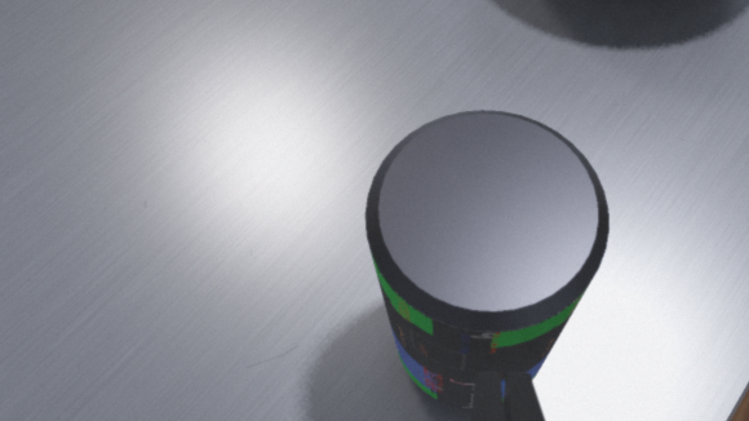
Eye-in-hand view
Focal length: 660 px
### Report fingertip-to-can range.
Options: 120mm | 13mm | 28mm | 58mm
58mm

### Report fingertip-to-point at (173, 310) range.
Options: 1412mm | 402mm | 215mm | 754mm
215mm

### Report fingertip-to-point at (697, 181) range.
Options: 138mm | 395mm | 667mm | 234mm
234mm

